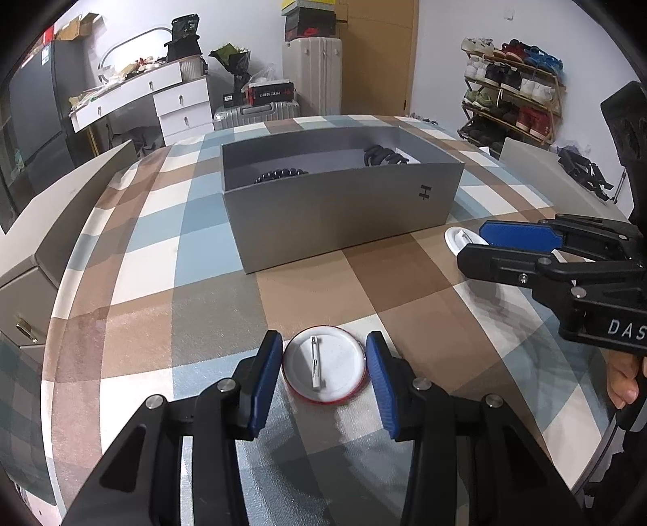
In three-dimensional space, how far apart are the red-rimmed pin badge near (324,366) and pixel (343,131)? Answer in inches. 8.0
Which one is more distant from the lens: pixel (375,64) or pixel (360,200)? pixel (375,64)
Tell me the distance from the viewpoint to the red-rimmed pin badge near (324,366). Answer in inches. 4.7
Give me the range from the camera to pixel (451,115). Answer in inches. 60.0
